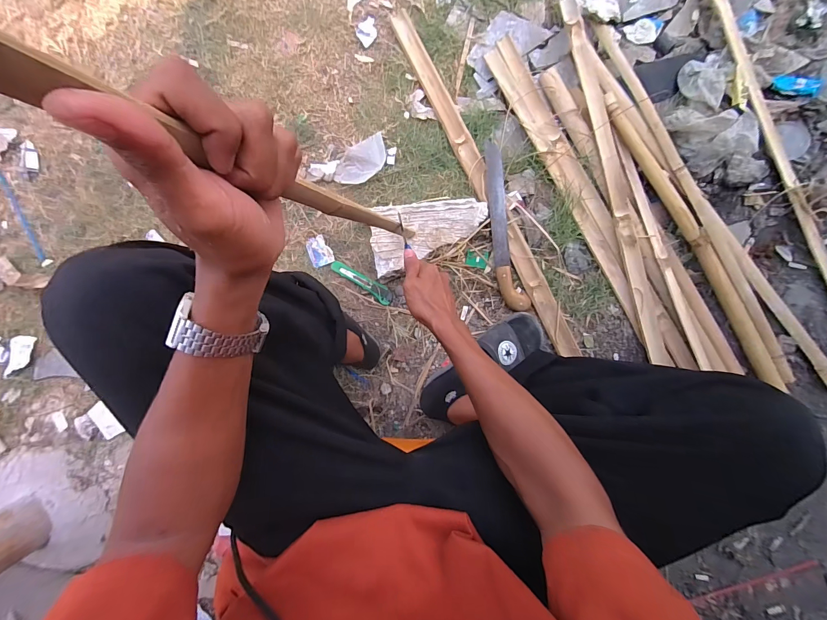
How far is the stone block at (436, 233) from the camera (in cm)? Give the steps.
Edges: (371, 229), (488, 216)
Physical span ~ 22.7 cm
Span in pixels = sqrt((488 - 371)**2 + (229 - 216)**2) = 118 px
Focal length ~ 350 px
Distance from the camera = focal length * physical span / span in pixels = 350 * 22.7 / 118 = 67.3 cm
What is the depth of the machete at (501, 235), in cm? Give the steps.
Edges: (485, 142), (519, 311)
Physical span ~ 33.1 cm
Span in pixels = sqrt((519 - 485)**2 + (311 - 142)**2) = 172 px
Distance from the camera = focal length * physical span / span in pixels = 350 * 33.1 / 172 = 67.4 cm
